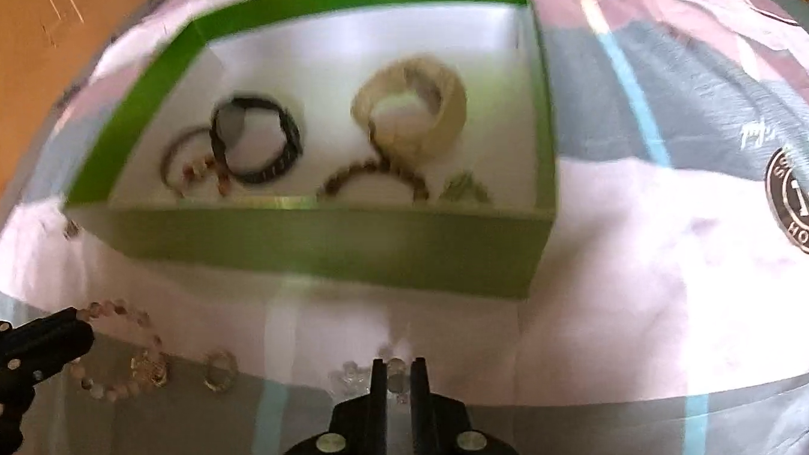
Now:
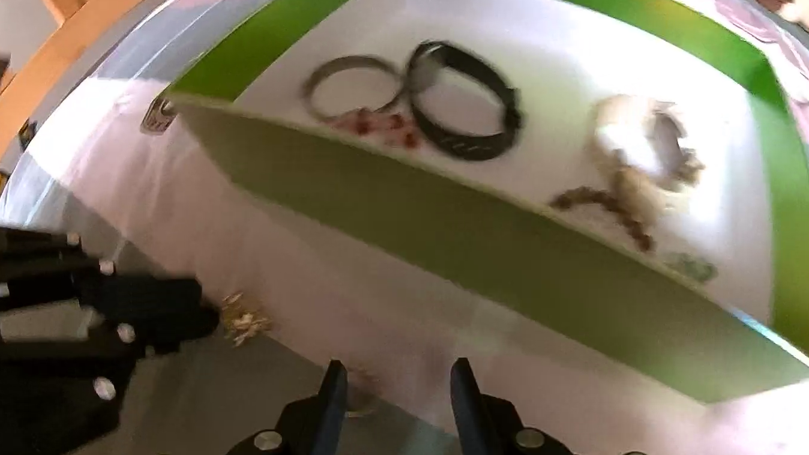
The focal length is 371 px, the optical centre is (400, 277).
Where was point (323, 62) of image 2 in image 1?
[167, 141]
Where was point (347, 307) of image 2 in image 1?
[206, 315]
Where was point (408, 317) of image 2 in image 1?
[242, 308]
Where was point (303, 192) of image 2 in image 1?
[156, 246]
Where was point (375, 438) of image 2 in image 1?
[239, 402]
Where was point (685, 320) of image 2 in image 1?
[370, 231]
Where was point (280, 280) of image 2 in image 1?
[165, 312]
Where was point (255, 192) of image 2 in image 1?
[142, 257]
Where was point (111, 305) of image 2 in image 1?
moved
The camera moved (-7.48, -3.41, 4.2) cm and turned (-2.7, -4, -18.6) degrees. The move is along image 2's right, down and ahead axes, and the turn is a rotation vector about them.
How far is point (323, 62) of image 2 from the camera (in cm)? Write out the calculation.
In image 1: (167, 141)
Lens distortion: too large to triangulate
Depth by eye ~ 21.2 cm
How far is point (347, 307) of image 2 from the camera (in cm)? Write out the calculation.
In image 1: (206, 315)
Lens distortion: too large to triangulate
Depth by eye ~ 15.5 cm
